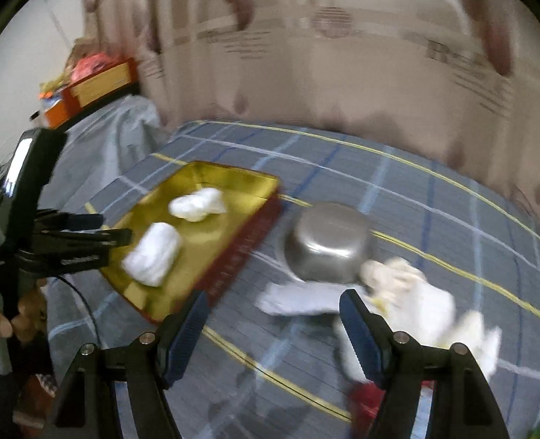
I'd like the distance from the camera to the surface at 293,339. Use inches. About 7.6 in
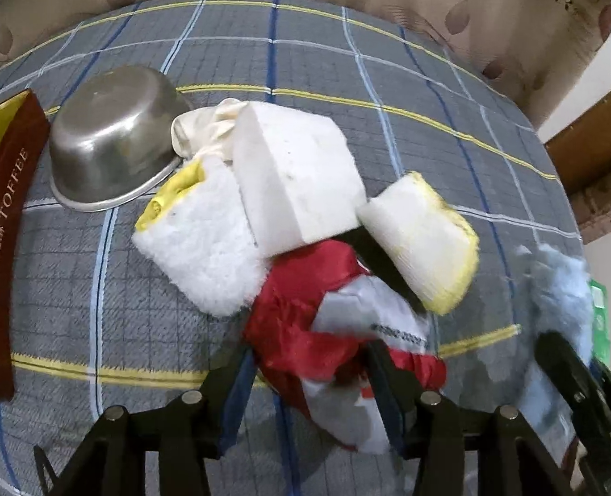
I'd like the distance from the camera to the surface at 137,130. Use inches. About 5.1 in
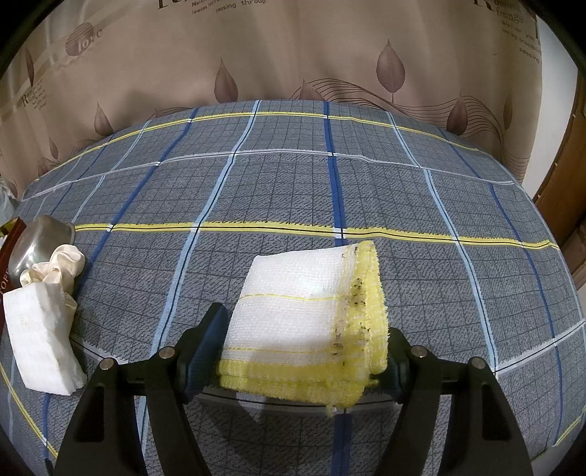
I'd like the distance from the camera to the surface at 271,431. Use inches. About 3.1 in
